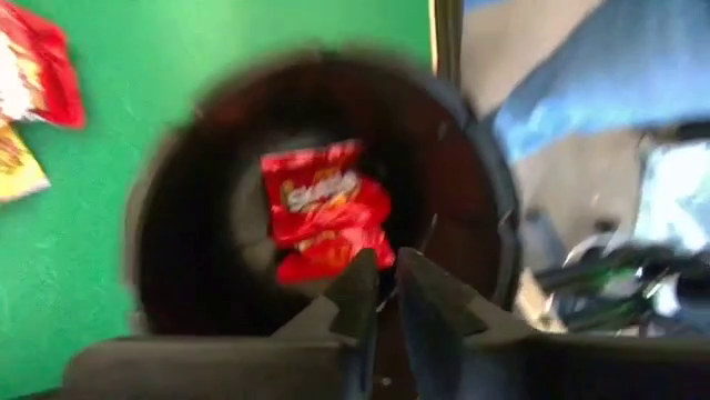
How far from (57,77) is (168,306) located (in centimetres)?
17.3

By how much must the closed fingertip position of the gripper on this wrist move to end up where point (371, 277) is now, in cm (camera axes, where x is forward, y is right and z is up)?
(-2.7, -0.7, 0.2)

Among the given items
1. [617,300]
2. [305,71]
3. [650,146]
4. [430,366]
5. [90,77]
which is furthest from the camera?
[650,146]

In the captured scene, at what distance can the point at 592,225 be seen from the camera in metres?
1.46

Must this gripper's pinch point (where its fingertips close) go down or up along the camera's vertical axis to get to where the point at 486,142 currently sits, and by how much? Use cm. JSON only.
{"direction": "up", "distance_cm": 4.8}

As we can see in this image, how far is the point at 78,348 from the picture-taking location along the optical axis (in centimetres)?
24.4

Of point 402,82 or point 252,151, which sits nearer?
point 402,82

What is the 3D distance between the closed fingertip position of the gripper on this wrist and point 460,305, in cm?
4.2

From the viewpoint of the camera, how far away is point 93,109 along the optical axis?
23.0 cm

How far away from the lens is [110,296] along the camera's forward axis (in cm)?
24.6

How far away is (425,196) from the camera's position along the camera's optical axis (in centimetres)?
23.9

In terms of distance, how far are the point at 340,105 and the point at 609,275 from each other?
36.2 centimetres

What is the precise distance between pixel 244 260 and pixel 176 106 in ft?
0.38

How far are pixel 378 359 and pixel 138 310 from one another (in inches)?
5.30

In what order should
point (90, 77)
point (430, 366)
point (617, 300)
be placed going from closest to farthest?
point (430, 366) → point (90, 77) → point (617, 300)

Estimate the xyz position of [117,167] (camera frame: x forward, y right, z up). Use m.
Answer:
(0.238, -0.161, 0.024)

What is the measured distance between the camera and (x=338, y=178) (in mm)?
242

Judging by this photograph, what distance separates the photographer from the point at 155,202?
13.0 cm

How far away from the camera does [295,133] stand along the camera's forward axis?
24.1 cm

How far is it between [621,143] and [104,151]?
1766 mm

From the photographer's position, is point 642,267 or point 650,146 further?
point 650,146

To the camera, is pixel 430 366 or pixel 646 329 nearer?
pixel 430 366

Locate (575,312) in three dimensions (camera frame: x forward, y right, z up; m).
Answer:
(0.378, 0.231, -0.116)

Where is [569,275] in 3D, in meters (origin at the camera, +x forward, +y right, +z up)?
(0.372, 0.221, -0.074)

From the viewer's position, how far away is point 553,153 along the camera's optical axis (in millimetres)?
1350

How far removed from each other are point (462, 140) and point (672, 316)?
0.37 m

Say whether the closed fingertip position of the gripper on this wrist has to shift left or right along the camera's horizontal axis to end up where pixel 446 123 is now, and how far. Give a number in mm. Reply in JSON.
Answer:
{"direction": "right", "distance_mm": 34}
